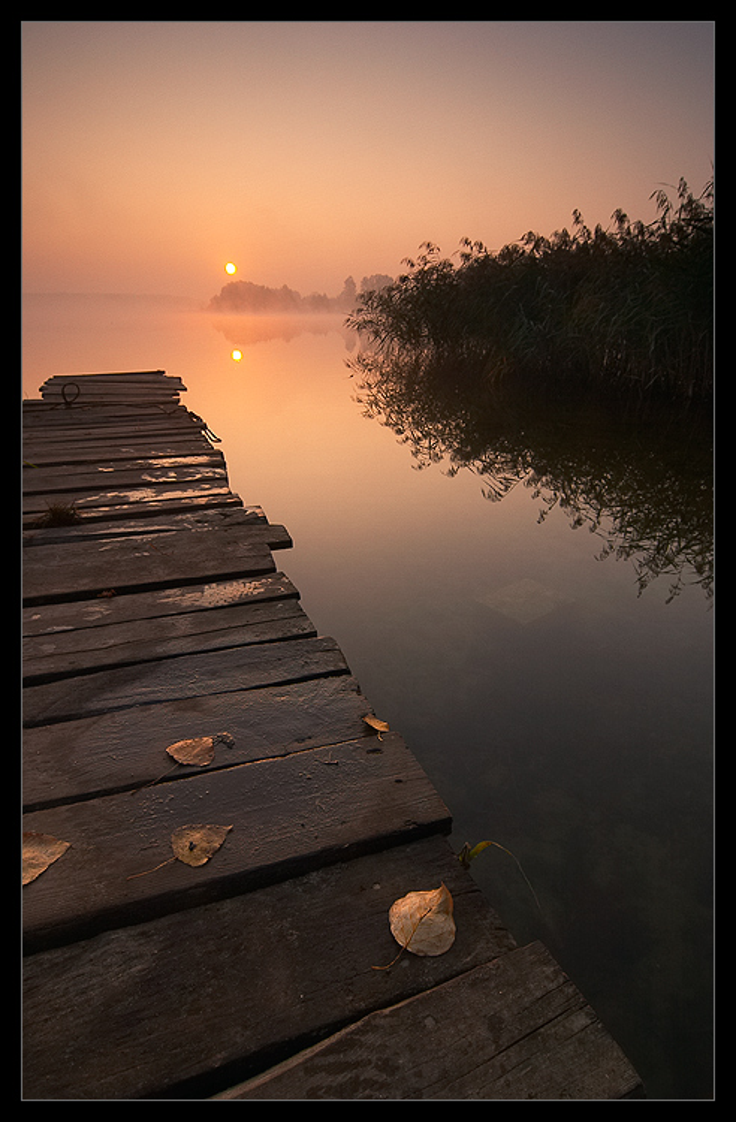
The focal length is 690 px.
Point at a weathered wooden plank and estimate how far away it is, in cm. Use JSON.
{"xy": [238, 980], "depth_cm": 78.8}
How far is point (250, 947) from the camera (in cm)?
81.3
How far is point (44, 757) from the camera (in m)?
1.02
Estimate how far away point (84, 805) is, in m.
0.95
